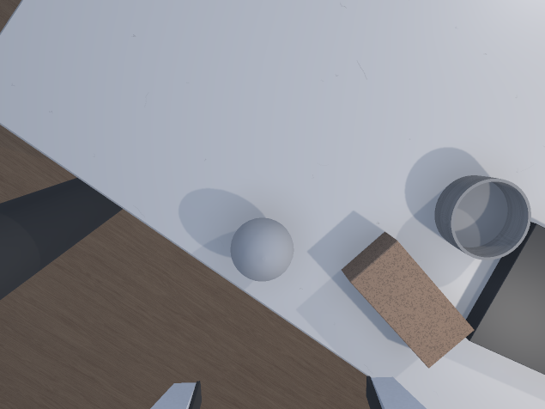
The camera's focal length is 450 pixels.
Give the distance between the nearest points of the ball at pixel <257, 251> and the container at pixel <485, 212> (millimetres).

143

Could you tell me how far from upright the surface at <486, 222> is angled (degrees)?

90

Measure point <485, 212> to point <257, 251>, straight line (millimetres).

230

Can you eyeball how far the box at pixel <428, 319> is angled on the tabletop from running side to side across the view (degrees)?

48

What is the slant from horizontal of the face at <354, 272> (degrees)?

89

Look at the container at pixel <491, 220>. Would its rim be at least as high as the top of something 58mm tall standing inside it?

No

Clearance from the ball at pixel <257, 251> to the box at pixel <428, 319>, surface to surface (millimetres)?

57

